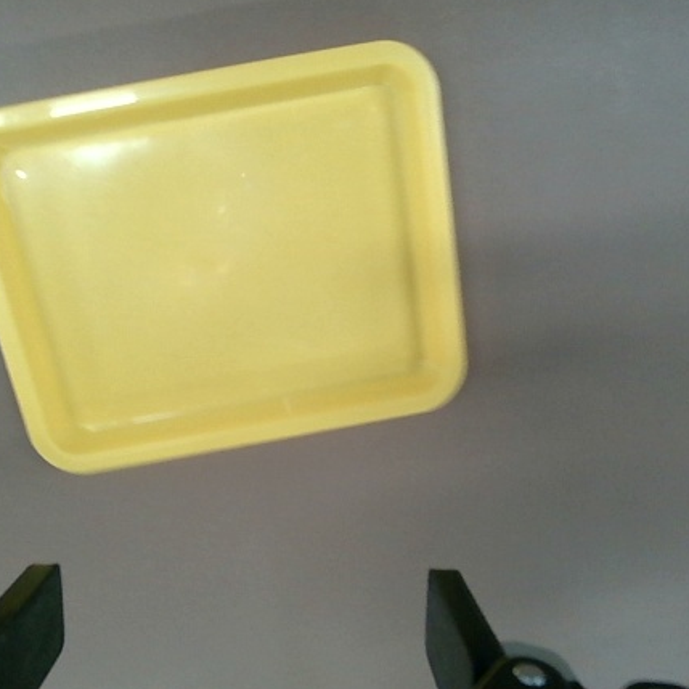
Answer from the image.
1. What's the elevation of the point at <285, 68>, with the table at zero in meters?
0.02 m
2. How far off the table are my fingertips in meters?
0.33 m
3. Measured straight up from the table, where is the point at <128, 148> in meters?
0.00 m
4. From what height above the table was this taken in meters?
0.47 m
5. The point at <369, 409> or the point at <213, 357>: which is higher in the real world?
the point at <369, 409>
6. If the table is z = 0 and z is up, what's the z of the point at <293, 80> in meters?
0.02 m
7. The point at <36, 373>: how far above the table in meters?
0.02 m
